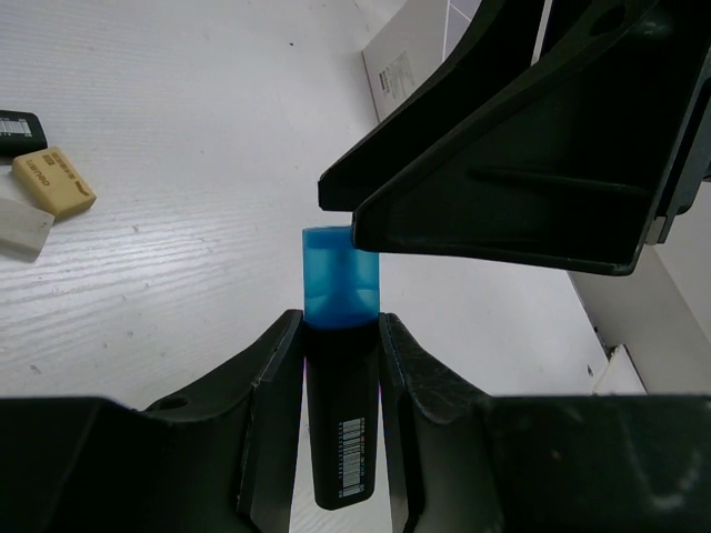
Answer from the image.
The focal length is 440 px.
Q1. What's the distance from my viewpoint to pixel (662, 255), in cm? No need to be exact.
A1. Relative to the camera, pixel (662, 255) sits at a depth of 66 centimetres.

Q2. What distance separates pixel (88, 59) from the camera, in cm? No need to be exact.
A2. Pixel (88, 59) has a depth from the camera of 27 centimetres.

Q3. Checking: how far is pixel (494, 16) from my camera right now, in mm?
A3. Pixel (494, 16) lies at roughly 144 millimetres from the camera.

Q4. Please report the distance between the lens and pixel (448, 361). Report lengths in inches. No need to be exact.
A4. In this image, the depth of pixel (448, 361) is roughly 16 inches.

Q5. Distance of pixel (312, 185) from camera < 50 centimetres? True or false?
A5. true

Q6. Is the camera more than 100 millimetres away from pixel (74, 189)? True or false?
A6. true

